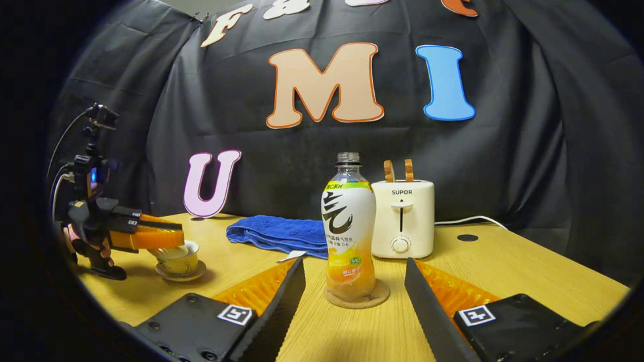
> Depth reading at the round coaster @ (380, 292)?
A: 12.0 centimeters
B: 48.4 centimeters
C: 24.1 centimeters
C
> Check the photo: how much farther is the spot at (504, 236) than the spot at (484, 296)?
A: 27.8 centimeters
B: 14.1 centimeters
A
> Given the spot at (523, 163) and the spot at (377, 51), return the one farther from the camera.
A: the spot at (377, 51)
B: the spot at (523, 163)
A
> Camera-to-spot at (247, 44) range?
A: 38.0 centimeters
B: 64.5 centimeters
B
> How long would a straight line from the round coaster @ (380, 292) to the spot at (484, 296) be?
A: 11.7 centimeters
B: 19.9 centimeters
B
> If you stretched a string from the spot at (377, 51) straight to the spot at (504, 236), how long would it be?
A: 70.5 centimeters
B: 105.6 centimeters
A
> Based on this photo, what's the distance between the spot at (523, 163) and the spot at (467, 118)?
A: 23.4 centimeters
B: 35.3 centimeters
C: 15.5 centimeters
A
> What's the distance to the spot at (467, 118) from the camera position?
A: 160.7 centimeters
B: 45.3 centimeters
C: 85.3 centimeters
B
